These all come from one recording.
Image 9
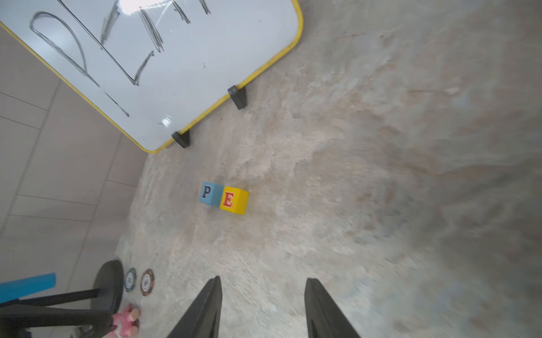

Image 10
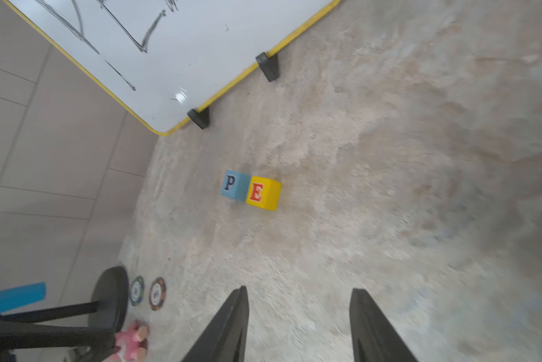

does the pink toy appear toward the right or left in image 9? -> Left.
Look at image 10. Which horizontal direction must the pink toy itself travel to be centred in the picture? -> Right.
